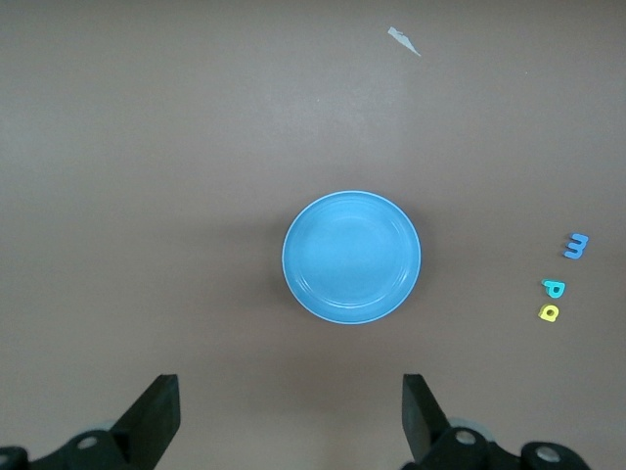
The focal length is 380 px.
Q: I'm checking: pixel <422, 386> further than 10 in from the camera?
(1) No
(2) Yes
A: 1
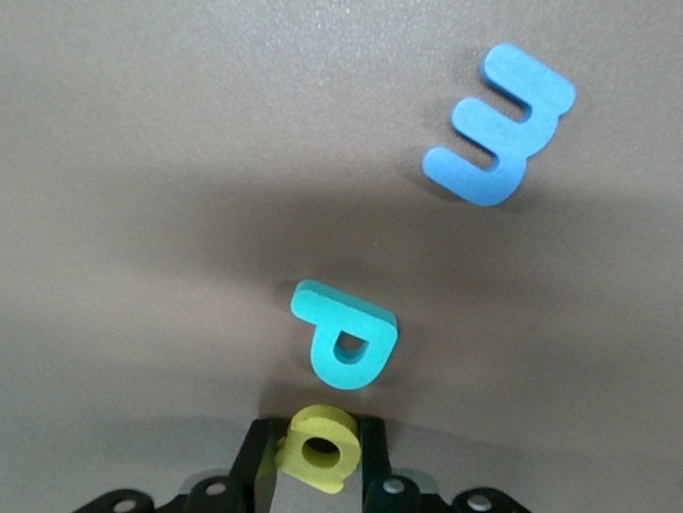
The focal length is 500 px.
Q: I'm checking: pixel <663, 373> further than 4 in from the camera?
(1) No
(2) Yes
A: 2
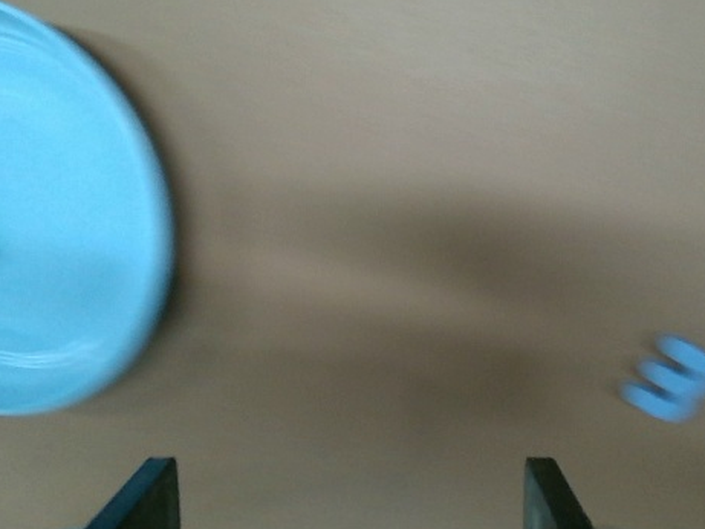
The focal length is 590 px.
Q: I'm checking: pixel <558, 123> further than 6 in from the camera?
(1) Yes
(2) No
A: 1
